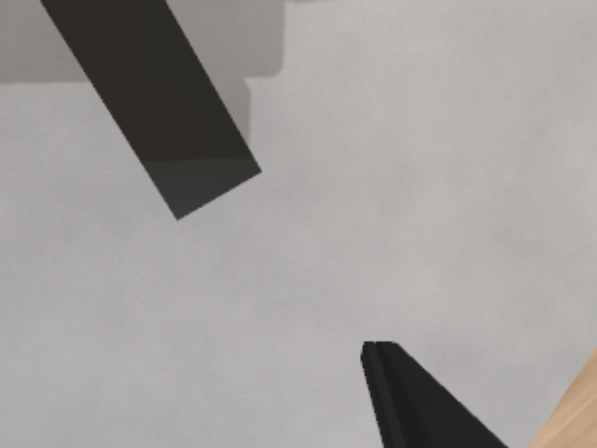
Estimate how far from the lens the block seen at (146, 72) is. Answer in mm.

Its depth is about 145 millimeters.

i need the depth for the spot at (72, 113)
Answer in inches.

I'd say 6.8 inches.

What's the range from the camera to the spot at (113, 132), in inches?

About 6.9 inches.

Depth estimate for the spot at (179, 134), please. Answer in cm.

15.0 centimeters or so.

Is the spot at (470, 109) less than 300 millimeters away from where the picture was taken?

Yes

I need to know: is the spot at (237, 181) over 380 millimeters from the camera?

No

